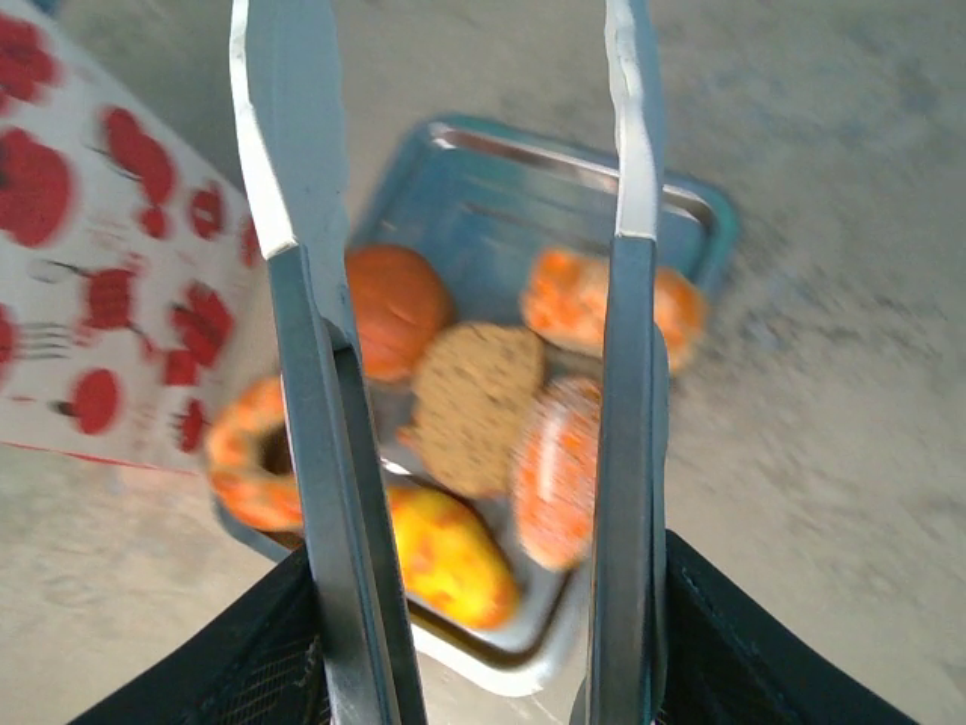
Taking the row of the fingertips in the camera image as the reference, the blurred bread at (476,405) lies above it.
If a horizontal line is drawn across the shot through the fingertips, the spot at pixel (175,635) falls below it.
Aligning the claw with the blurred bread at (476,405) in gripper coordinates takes 1cm to the left and 13cm down.
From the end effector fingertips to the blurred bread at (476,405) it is 28cm.
